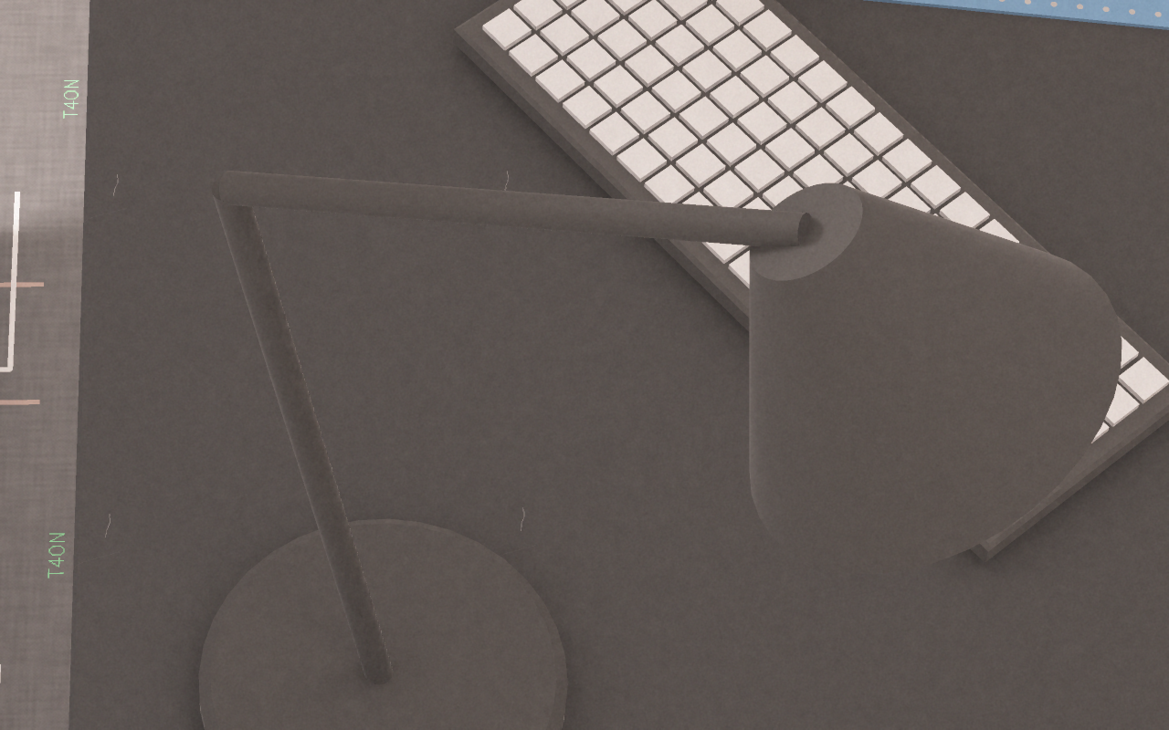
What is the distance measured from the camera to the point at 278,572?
1512 mm

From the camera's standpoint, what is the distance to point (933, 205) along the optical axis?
163.1cm

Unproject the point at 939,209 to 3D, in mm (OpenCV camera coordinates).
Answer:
(161, -71, 1632)

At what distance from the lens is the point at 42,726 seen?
232.2cm

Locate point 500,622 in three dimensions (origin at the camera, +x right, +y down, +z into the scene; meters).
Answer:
(-0.035, 0.108, 1.505)

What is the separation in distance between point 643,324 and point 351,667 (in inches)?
8.81

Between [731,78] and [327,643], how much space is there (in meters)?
0.349

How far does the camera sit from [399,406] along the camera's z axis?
158.0 cm

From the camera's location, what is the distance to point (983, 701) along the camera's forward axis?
1.519 m

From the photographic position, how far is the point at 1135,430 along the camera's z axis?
1.575 meters

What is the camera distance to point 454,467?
156.5 cm

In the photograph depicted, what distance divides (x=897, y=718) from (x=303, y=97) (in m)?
0.408

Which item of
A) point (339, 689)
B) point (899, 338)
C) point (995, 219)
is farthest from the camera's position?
point (995, 219)

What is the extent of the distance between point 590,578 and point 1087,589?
0.215 meters

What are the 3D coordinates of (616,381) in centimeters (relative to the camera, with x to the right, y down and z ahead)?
(1.4, 0.7, 159.3)

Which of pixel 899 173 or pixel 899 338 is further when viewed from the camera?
pixel 899 173

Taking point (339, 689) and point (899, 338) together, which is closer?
point (899, 338)

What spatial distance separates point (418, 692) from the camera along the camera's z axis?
58.50 inches

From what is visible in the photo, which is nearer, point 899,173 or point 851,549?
point 851,549

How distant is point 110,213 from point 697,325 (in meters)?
0.270

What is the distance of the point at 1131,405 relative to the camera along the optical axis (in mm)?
1579

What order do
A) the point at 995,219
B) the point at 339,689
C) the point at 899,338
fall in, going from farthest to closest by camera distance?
the point at 995,219, the point at 339,689, the point at 899,338

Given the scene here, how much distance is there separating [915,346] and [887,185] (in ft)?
1.711
